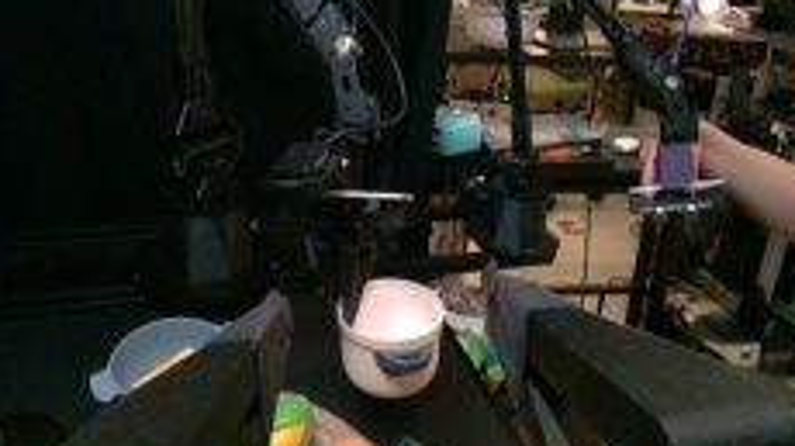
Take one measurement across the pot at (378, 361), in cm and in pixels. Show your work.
Physical size ~ 13.0 cm
Opposite edges: (390, 281), (390, 395)
Apparent size = 395 - 281 = 114 px
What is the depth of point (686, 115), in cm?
65.4
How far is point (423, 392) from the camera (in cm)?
60.9
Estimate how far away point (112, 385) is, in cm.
55.9
